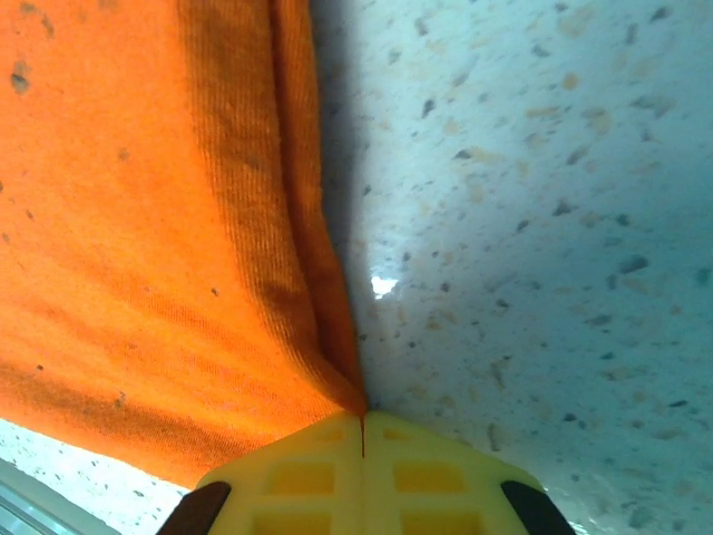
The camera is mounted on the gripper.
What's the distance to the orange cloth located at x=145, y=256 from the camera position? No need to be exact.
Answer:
Roughly 10 centimetres
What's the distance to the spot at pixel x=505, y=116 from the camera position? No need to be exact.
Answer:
Roughly 6 centimetres
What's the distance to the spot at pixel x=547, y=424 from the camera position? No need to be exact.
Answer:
Roughly 8 centimetres
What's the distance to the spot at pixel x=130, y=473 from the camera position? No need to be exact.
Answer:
Roughly 15 centimetres
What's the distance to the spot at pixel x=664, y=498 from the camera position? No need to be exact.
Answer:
Roughly 7 centimetres
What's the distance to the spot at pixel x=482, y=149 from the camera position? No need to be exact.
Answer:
Roughly 7 centimetres
